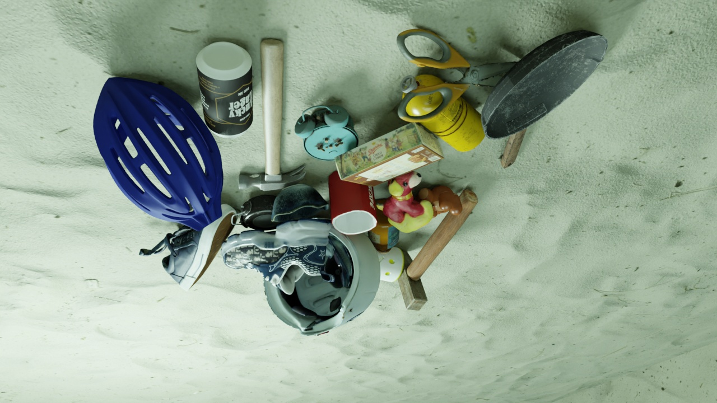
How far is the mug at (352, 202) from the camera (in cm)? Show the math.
Edge pixels: (337, 171), (337, 230)
Actual size across the view ≈ 11.2 cm
Apparent size = 230 - 171 = 59 px
Focal length ≈ 510 px
Depth = focal length × actual size / apparent size = 510 × 11.2 / 59 = 96.8 cm
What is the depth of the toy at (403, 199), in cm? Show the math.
Edge pixels: (395, 177), (415, 231)
Actual size across the view ≈ 10.8 cm
Apparent size = √((415 - 395)² + (231 - 177)²) = 58 px
Depth = focal length × actual size / apparent size = 510 × 10.8 / 58 = 95.0 cm
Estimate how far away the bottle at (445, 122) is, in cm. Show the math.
Edge pixels: (414, 88), (484, 135)
Actual size across the view ≈ 12.9 cm
Apparent size = √((484 - 414)² + (135 - 88)²) = 84 px
Depth = focal length × actual size / apparent size = 510 × 12.9 / 84 = 78.3 cm
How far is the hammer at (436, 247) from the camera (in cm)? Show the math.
Edge pixels: (468, 188), (407, 308)
Actual size across the view ≈ 29.5 cm
Apparent size = √((468 - 407)² + (308 - 188)²) = 135 px
Depth = focal length × actual size / apparent size = 510 × 29.5 / 135 = 111.4 cm
